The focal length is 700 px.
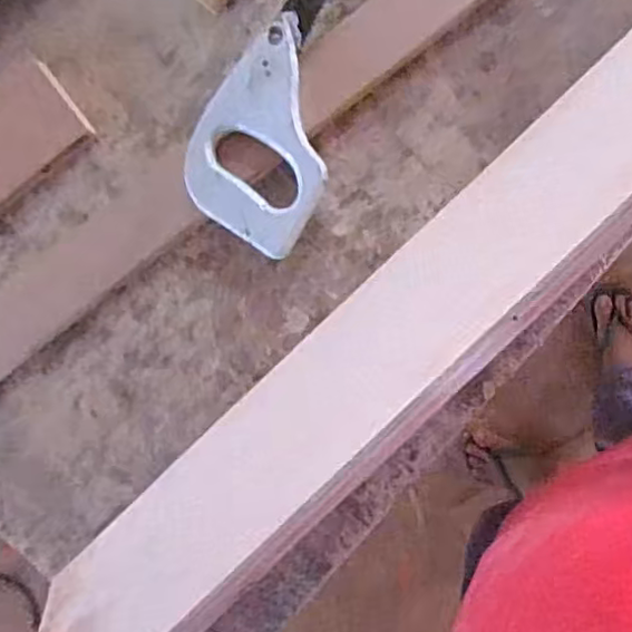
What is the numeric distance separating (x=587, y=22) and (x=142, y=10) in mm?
354

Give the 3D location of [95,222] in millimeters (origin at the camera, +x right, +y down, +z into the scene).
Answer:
(-168, -75, 620)

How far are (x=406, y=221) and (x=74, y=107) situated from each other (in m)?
0.281

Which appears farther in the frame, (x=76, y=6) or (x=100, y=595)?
(x=76, y=6)

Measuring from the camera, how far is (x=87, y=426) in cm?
62.7

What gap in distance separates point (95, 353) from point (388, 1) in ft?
1.224

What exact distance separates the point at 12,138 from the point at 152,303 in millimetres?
172

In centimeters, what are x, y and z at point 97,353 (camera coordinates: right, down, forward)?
(-16.9, 3.2, 62.8)

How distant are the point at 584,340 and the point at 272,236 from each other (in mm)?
910

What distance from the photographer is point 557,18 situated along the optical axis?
531mm

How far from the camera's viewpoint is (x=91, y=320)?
630 millimetres

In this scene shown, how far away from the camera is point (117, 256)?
61.8 centimetres

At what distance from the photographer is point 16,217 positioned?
0.640 metres

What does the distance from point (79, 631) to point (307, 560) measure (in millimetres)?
162

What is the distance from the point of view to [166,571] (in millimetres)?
495

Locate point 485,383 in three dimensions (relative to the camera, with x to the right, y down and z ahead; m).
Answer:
(0.137, 0.055, 0.543)

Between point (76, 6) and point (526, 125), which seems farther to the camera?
point (76, 6)

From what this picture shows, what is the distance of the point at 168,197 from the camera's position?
24.03 inches

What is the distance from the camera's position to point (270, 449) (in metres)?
0.516

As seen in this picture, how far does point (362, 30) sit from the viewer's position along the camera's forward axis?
0.575 metres

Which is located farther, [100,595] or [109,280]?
[109,280]
